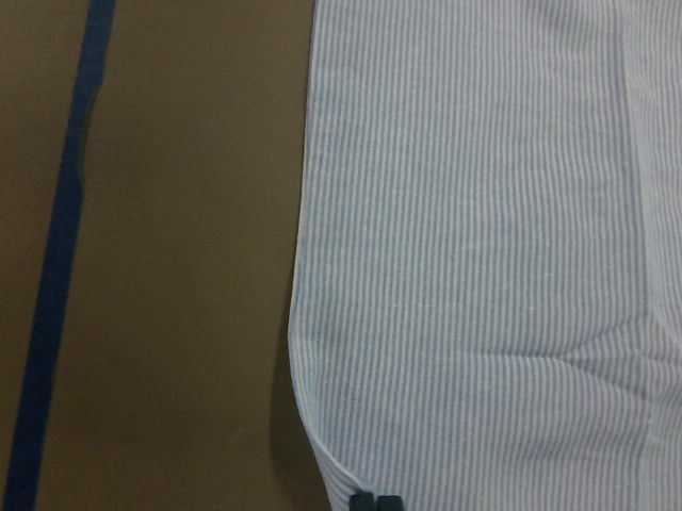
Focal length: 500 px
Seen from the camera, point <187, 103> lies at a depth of 19.3 centimeters.
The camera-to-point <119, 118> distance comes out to 18.9 centimeters.
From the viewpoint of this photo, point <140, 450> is 16.9 centimeters away.
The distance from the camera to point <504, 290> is 19.4 centimeters.
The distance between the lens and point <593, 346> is 19.1 centimeters.
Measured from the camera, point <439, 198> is 19.9 centimeters away.
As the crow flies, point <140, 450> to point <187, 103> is 12.9 centimeters.
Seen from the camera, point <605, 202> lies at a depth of 20.1 centimeters.
